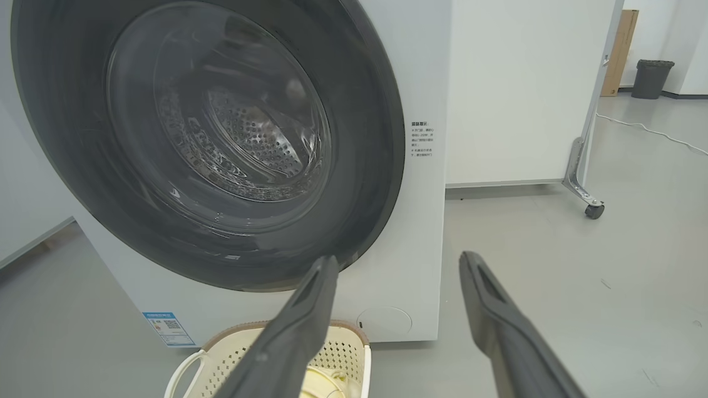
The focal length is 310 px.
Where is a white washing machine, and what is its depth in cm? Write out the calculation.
Location: (235, 116)
Edges: (57, 172), (444, 172)
Apparent size = 444 − 57 = 387 px
Real size ≈ 50.9 cm
Distance = focal length × real size / apparent size = 310 × 50.9 / 387 = 40.8 cm
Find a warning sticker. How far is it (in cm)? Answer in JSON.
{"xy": [165, 324], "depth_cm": 58.8}
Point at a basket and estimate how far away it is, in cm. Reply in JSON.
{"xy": [343, 353], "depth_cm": 54.6}
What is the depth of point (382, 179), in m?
0.389
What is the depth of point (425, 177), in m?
0.428
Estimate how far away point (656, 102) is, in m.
2.338
